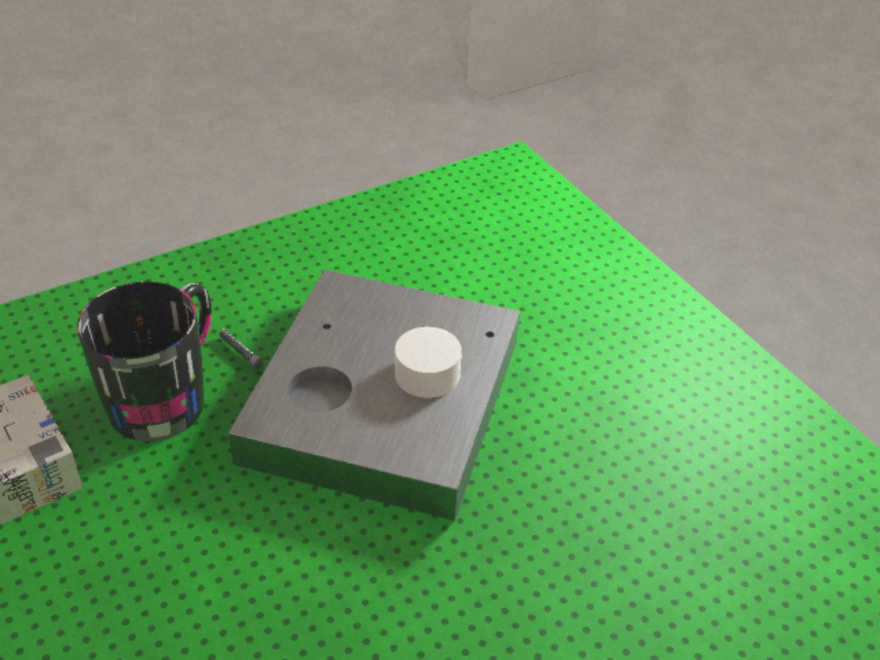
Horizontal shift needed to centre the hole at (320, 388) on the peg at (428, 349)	8.5 centimetres
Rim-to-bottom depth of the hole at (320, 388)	1.4 centimetres
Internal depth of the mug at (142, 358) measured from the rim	8.7 centimetres
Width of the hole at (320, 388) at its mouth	4.9 centimetres
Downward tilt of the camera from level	43°
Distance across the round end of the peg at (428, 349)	5.1 centimetres
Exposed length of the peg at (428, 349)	2.7 centimetres
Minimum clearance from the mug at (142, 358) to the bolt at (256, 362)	2.3 centimetres
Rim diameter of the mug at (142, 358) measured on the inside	8.3 centimetres
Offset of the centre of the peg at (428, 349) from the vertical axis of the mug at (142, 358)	21.7 centimetres
